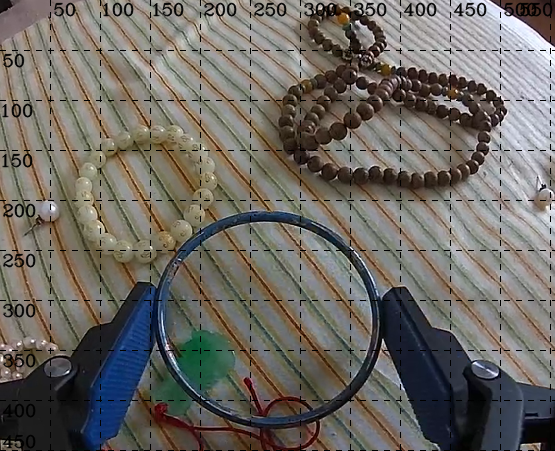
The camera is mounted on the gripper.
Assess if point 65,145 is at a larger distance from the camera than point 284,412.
yes
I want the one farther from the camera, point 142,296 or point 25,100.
point 25,100
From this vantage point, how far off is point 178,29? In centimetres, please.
19.3 cm
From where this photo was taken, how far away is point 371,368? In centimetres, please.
11.0 cm
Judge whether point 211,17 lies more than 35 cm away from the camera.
no
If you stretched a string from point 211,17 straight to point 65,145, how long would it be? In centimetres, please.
11.4 cm
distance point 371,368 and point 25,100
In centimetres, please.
19.8 cm
